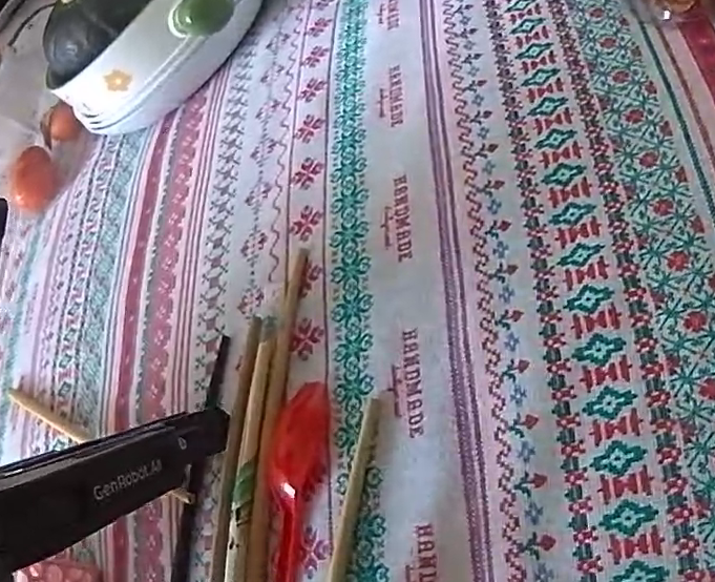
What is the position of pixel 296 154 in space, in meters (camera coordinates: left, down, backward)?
(0.032, -0.067, -0.319)

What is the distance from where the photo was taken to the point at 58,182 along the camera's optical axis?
1.616 feet

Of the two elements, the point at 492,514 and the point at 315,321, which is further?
the point at 315,321

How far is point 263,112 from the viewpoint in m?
0.356

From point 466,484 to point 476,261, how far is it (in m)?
0.081

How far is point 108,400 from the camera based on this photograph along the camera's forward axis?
0.336 m

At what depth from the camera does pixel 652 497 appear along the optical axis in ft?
0.527

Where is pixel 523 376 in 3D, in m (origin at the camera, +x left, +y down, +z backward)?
(-0.053, 0.027, -0.200)

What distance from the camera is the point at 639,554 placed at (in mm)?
156

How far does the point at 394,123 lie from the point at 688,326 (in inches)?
6.52

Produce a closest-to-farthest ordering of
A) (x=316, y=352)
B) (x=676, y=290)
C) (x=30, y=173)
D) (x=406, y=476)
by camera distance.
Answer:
1. (x=676, y=290)
2. (x=406, y=476)
3. (x=316, y=352)
4. (x=30, y=173)

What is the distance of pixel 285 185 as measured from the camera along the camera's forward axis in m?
0.315

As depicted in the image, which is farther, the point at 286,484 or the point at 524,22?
the point at 524,22

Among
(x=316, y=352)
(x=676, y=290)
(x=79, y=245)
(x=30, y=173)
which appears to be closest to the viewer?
(x=676, y=290)

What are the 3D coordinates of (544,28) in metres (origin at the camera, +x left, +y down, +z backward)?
(-0.075, -0.120, -0.265)

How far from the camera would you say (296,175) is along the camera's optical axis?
12.28 inches

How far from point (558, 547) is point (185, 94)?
35.6 centimetres

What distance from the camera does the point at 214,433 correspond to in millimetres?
258

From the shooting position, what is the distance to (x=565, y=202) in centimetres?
22.3

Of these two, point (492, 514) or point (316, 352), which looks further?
point (316, 352)

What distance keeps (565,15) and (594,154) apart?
0.278ft

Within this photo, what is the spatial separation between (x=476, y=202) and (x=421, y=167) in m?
0.035

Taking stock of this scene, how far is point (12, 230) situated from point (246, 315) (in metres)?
0.369
